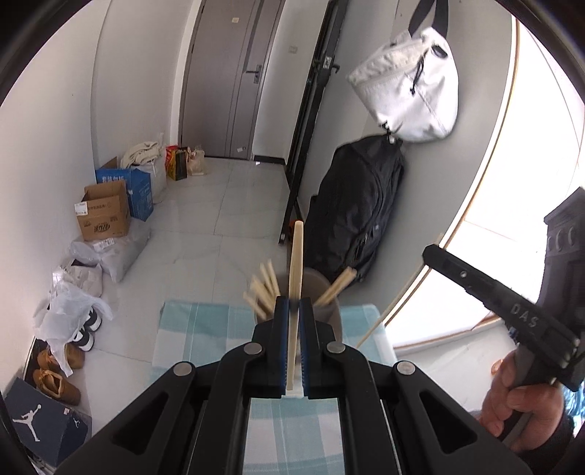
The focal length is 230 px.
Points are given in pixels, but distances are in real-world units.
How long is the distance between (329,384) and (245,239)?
4.033 feet

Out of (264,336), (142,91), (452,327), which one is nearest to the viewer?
(264,336)

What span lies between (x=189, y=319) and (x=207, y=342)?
59mm

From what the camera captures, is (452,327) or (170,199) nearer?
(452,327)

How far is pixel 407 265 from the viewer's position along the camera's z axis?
484 millimetres

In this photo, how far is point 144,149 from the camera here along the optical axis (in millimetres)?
1052

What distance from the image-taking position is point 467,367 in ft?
2.647

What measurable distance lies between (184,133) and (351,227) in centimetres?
234.5

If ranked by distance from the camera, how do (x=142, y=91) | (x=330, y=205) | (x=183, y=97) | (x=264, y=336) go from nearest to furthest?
1. (x=264, y=336)
2. (x=330, y=205)
3. (x=142, y=91)
4. (x=183, y=97)

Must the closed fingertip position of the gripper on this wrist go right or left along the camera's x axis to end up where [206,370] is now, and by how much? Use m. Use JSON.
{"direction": "left", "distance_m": 0.032}

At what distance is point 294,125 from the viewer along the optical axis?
2.140 meters

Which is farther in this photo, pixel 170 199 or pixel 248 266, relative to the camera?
pixel 170 199

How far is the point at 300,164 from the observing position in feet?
3.228

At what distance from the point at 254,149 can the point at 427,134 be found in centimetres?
221.8

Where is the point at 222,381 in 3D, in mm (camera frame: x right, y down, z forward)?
(-22, 42, 60)

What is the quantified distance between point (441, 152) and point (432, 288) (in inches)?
12.90

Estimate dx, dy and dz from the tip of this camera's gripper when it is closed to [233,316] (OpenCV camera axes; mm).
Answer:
(-108, 90, 266)

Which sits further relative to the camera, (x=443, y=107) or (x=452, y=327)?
(x=452, y=327)

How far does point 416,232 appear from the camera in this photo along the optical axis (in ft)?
1.500

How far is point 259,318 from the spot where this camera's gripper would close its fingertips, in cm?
12.8

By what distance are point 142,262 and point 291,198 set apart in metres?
0.829

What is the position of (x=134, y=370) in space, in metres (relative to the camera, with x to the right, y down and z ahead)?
(-0.552, 0.424, 0.560)

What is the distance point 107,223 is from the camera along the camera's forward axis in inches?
30.80

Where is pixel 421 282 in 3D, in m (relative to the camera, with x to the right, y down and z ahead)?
(0.299, 0.076, 0.458)

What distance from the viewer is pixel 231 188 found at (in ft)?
5.645

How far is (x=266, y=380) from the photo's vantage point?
68mm

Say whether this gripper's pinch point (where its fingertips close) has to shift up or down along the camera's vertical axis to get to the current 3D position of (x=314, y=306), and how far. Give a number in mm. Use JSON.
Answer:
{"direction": "down", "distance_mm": 38}
